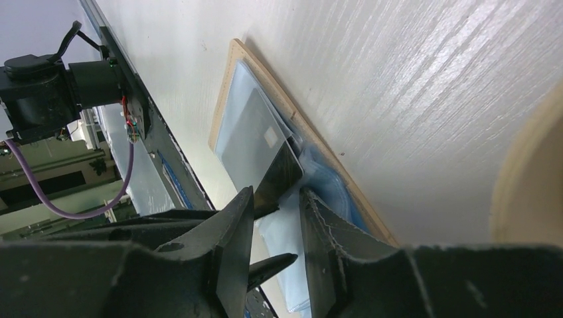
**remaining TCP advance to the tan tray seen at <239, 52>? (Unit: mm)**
Roughly 70 millimeters.

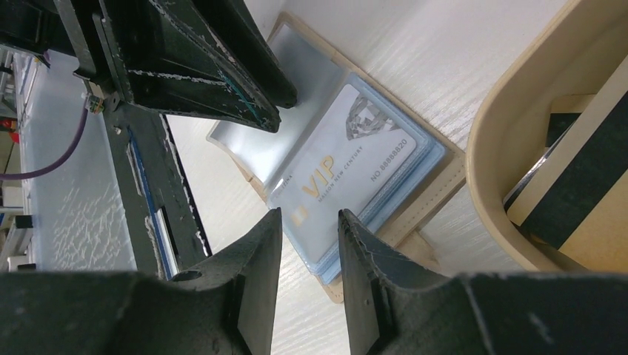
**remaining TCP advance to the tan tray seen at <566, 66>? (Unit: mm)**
Roughly 17 millimeters.

